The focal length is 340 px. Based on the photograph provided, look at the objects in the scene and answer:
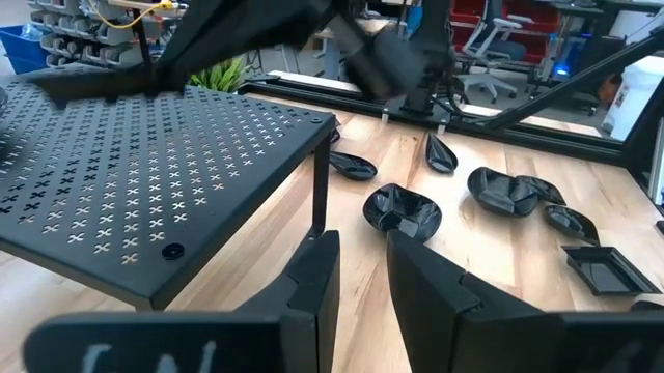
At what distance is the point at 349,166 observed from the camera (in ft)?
1.551

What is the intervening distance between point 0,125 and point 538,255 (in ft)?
1.633

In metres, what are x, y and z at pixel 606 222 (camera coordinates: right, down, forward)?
(0.350, 0.042, 0.427)

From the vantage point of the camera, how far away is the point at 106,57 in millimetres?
2714

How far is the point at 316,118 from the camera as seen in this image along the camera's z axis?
28.9 centimetres

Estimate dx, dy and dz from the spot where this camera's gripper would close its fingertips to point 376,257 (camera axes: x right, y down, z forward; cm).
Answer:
(3.3, 5.1, 23.8)

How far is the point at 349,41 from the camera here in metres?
0.182

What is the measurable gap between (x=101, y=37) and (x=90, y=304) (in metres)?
3.103

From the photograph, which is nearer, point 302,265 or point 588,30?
point 302,265

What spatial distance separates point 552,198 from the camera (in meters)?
0.433

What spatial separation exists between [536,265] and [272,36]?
344 mm

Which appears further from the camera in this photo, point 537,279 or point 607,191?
point 607,191

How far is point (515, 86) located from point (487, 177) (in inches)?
148.84

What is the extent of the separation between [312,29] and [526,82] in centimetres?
416.6

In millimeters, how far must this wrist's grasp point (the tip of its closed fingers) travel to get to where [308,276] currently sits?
40

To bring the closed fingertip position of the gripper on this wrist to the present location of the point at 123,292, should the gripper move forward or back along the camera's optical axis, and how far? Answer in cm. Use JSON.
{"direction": "forward", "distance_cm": 2.6}

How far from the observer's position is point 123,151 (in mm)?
224

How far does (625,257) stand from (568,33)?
4.029 m

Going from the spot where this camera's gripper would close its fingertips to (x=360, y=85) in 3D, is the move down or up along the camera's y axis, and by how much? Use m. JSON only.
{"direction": "up", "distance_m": 0.084}

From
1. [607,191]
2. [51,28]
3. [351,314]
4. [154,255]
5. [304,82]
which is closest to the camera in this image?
[154,255]

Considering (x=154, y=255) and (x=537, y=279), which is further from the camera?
(x=537, y=279)

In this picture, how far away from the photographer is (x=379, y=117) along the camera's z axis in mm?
659

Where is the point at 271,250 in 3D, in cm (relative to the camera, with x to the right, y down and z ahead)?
(-6.5, 6.2, 34.6)

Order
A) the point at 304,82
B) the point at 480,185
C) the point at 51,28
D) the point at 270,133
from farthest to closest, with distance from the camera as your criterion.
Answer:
the point at 51,28, the point at 304,82, the point at 480,185, the point at 270,133

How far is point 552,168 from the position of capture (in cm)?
53.9

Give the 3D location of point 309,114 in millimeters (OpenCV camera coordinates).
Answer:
(-22, -67, 298)

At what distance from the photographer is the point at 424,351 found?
0.074 metres
